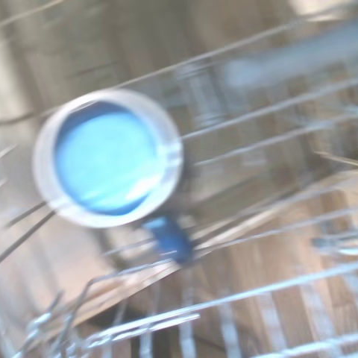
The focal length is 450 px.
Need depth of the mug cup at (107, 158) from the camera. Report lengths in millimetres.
About 278 mm from the camera.

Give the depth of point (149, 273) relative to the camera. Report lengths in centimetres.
50.4 cm or so.

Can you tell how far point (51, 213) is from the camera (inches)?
It's about 18.9 in away.

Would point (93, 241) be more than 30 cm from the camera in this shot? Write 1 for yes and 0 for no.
1

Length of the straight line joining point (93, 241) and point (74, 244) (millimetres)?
It's about 20 mm.

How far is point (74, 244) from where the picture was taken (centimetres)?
Close to 48.8 cm.

